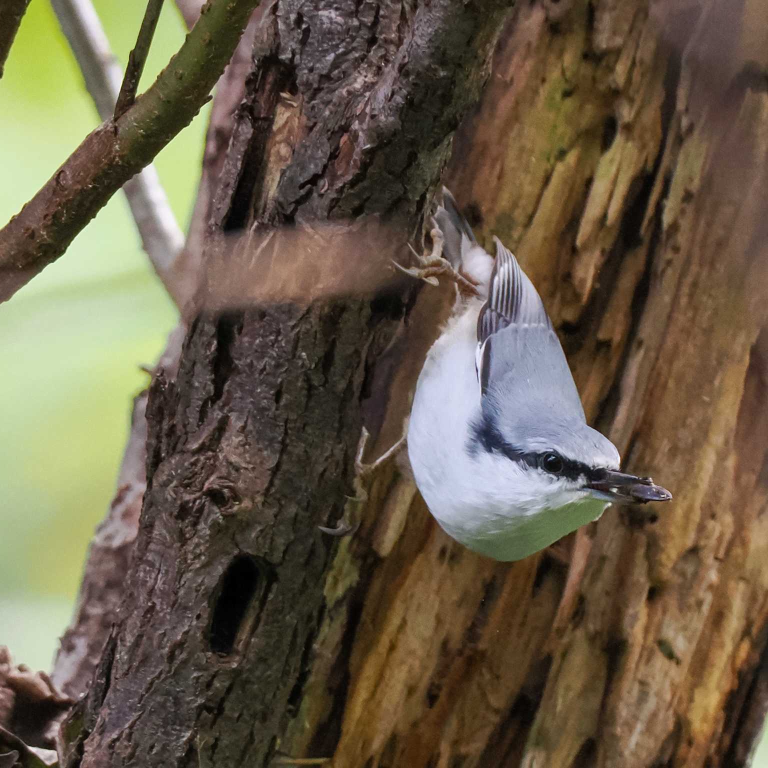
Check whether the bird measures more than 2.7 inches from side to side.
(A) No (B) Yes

A

